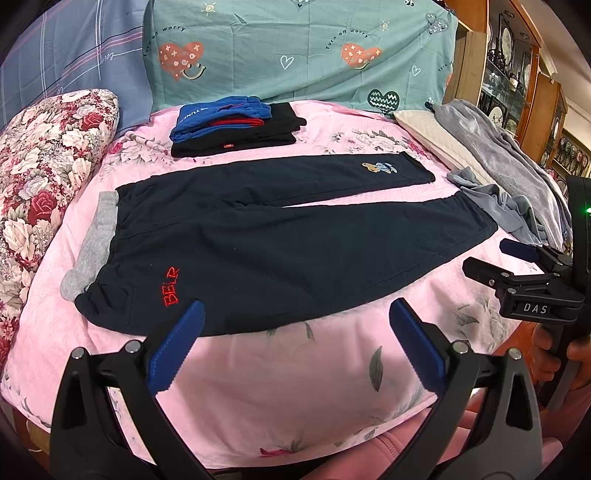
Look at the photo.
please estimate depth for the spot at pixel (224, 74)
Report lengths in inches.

Its depth is about 21.7 inches.

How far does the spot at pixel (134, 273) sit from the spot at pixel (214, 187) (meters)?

Around 0.181 meters.

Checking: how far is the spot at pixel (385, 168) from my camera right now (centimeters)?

About 45.4 centimeters from the camera.

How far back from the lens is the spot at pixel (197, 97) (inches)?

That's 23.3 inches.

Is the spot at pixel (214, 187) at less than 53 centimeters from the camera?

Yes

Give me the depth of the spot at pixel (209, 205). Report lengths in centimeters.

Looks like 28.7 centimeters.

